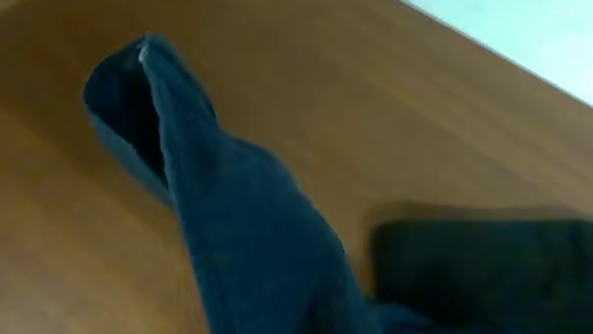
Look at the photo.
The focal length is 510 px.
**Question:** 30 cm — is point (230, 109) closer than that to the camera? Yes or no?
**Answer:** no

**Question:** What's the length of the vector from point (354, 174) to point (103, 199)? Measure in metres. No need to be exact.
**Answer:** 0.23 m

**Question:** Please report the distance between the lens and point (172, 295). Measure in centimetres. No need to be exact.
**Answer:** 40 cm

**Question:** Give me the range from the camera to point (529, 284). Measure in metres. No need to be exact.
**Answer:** 0.44 m

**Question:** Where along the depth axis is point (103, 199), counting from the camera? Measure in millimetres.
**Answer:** 434 mm

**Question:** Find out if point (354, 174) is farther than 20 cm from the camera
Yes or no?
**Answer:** yes

